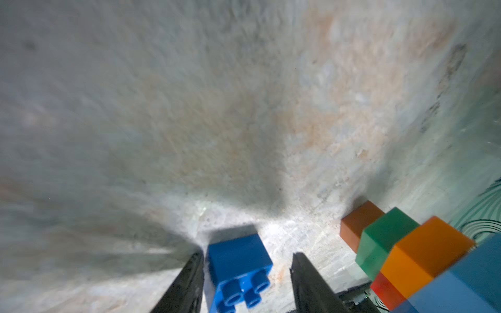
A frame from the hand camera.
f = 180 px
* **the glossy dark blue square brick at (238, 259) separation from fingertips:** 0.007 m
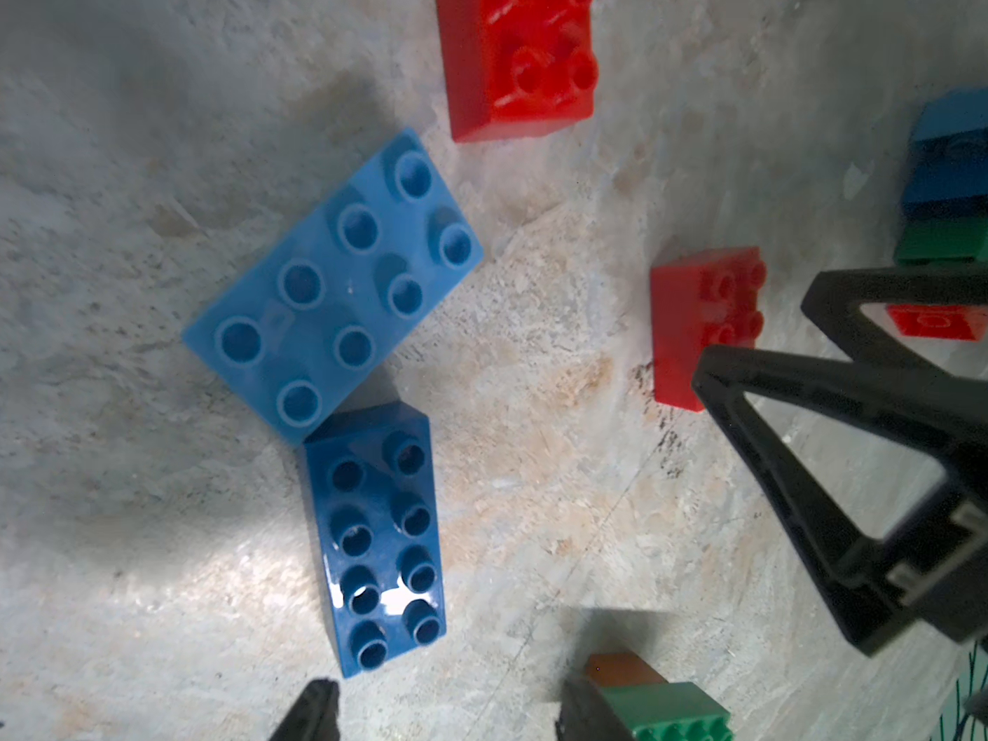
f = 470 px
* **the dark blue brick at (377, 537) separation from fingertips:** 0.040 m
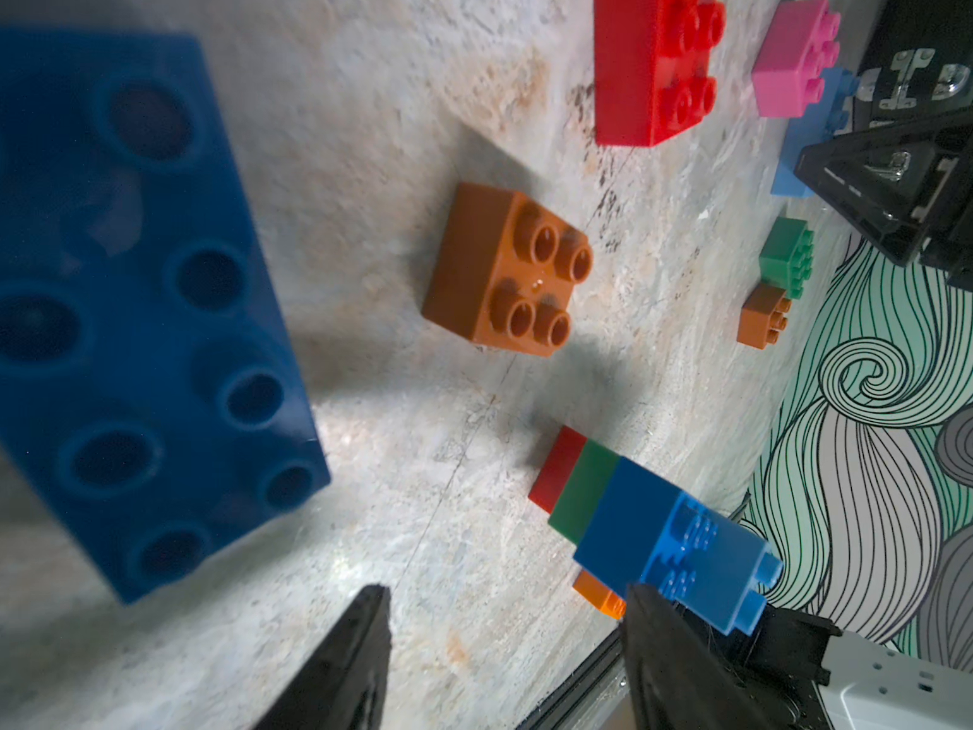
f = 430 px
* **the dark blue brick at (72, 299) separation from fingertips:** 0.089 m
